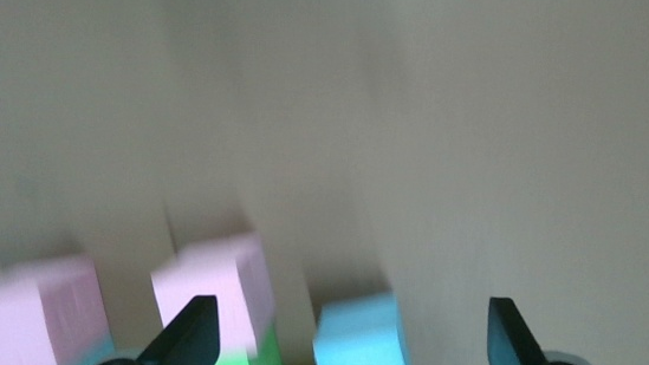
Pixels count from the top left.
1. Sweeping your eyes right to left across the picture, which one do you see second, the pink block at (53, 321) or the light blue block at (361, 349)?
The pink block.
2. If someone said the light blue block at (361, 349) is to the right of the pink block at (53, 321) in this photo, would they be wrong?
No.
